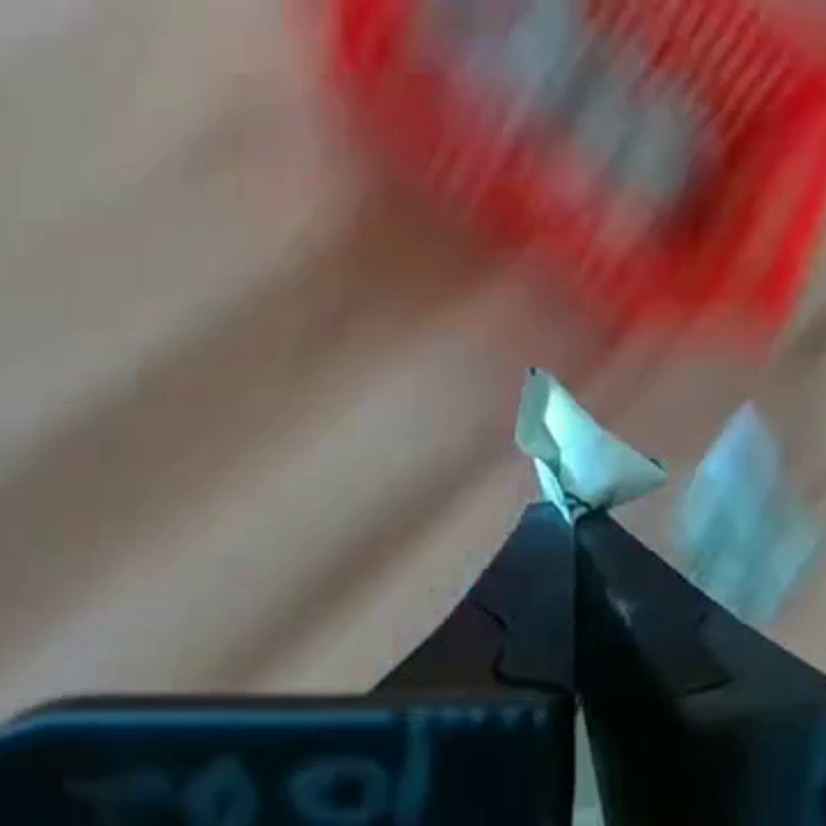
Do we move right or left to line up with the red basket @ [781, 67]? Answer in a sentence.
Aligning the TCP with the red basket requires a shift to the right.
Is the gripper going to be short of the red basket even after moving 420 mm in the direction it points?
no
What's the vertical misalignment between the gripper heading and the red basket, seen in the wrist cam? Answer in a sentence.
The up/down offset of the red basket from the tool axis, in the gripper's frame, is 83 mm up.
